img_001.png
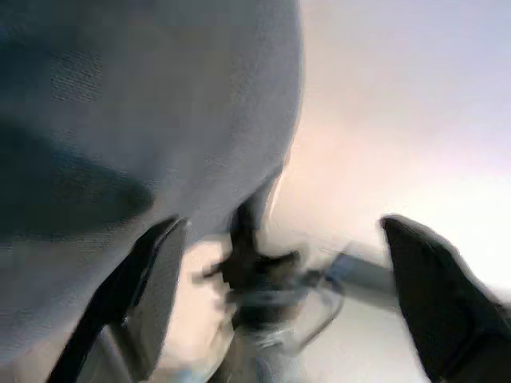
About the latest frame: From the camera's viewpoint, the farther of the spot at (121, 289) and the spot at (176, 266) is the spot at (176, 266).
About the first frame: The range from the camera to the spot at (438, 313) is eight centimetres.
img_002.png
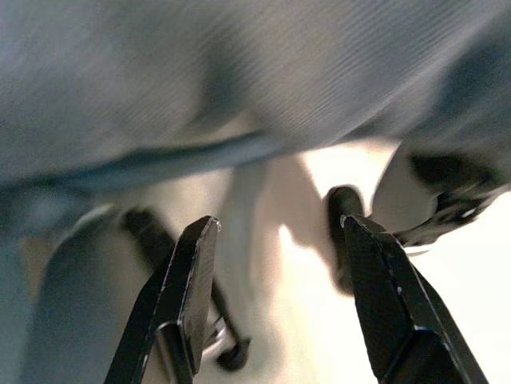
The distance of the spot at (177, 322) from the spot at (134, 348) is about one centimetre.
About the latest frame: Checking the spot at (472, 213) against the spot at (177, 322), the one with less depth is the spot at (177, 322).
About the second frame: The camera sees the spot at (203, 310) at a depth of nine centimetres.
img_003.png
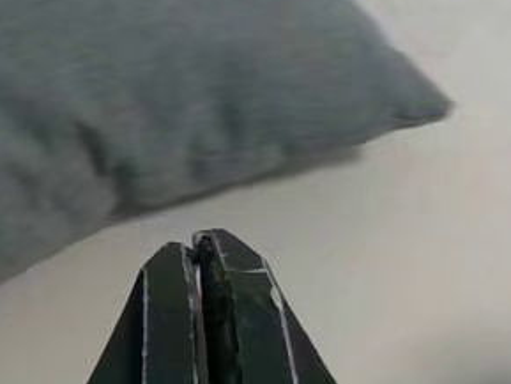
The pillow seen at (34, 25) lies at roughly twenty-six centimetres from the camera.
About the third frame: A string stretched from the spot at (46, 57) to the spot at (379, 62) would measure fourteen centimetres.
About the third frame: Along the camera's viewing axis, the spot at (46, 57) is twenty-six centimetres out.
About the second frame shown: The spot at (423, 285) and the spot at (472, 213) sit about twenty-nine centimetres from each other.
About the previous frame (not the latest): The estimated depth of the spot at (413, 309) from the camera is seven centimetres.
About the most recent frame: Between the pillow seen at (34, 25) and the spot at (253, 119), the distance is ten centimetres.
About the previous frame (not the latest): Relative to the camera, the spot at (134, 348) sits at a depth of six centimetres.
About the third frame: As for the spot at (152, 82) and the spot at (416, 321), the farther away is the spot at (416, 321).
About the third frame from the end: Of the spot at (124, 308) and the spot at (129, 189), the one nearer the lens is the spot at (124, 308).
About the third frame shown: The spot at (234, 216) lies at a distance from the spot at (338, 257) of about five centimetres.
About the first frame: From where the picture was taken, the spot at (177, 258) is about ten centimetres away.
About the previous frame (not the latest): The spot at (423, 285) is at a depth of seven centimetres.
